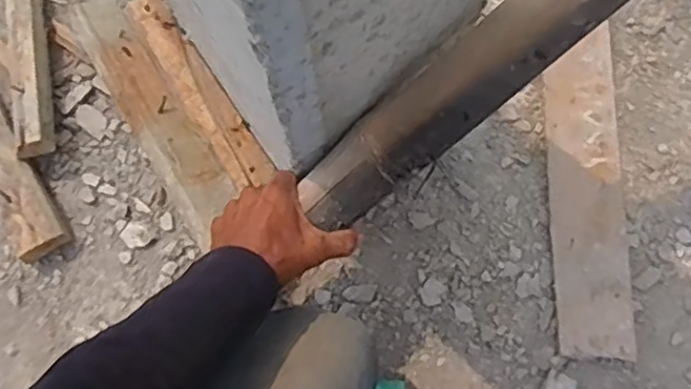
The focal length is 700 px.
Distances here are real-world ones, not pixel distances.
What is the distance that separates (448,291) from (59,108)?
0.529 metres

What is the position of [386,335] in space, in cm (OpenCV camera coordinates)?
(4.8, 16.0, 80.7)

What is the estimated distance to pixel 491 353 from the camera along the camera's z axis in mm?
796

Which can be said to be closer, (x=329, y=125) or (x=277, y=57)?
(x=277, y=57)

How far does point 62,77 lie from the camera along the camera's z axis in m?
0.889

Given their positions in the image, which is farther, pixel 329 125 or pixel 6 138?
pixel 6 138

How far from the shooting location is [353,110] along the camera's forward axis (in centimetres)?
59.0

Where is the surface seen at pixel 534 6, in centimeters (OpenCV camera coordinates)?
(14.2, -14.1, 51.2)

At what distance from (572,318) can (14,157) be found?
66.9cm

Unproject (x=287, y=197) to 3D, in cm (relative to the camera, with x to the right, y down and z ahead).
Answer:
(-5.1, 0.2, 62.0)

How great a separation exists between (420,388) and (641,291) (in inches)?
10.94

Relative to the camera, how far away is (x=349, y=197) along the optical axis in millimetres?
607

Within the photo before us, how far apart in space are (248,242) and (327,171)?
9.3 centimetres

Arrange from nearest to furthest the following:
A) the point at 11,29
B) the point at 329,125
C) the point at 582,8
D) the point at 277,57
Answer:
1. the point at 277,57
2. the point at 582,8
3. the point at 329,125
4. the point at 11,29

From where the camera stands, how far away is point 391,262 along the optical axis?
2.694ft

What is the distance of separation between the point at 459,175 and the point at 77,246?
1.524ft

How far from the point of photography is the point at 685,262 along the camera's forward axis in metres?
0.810

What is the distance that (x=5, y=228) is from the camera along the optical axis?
2.690 ft

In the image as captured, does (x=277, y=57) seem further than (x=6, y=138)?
No

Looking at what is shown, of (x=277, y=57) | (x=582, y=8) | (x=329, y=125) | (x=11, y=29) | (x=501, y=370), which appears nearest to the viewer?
(x=277, y=57)

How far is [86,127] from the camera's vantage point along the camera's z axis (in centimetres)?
87.7

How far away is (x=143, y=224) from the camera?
2.757ft

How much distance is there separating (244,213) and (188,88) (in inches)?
10.50
